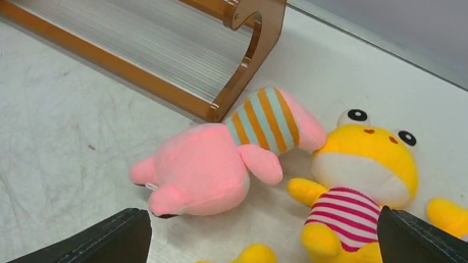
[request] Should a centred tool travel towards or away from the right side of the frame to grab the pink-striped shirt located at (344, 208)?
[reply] towards
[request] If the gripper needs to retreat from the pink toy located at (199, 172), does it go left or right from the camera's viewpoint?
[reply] right
